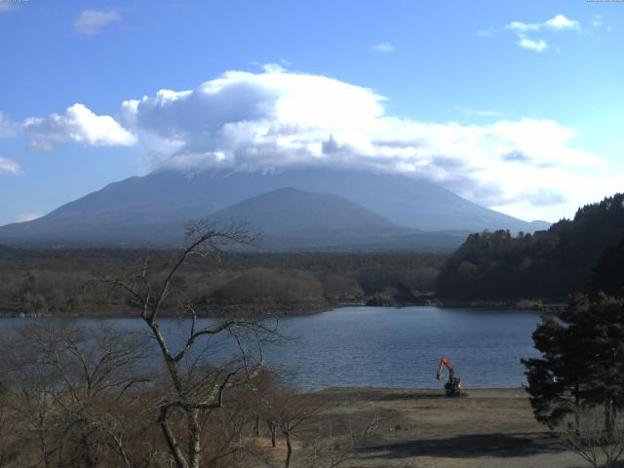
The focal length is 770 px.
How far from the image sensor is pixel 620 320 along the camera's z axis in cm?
1733

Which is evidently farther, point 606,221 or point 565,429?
point 606,221

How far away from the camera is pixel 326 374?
31.5 metres

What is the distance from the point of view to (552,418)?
1714cm

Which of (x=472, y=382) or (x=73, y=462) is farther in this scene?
(x=472, y=382)

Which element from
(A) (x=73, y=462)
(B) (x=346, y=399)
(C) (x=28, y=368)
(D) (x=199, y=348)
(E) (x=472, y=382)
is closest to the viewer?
(A) (x=73, y=462)

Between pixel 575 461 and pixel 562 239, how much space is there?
206ft

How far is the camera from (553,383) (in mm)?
17344

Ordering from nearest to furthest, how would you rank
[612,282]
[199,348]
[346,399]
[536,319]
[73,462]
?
1. [73,462]
2. [199,348]
3. [346,399]
4. [612,282]
5. [536,319]

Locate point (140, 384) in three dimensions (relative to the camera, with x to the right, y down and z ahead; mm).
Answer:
(-2264, 1993, 10227)

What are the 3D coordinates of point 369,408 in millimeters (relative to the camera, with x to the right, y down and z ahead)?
(1740, 5309, 23578)

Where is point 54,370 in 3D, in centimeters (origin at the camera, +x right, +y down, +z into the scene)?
(-346, 184, 1037)

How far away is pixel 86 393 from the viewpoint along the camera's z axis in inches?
365

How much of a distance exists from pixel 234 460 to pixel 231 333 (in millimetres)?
2372

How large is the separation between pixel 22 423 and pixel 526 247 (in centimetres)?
7156

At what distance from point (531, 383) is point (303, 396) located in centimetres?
522

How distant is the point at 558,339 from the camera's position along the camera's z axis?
1753 cm

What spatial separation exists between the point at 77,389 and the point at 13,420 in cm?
135

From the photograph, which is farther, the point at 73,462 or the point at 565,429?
the point at 565,429

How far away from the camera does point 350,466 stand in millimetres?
15555

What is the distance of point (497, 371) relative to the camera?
32719 millimetres

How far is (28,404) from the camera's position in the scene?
10055 mm

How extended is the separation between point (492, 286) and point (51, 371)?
68.6 meters
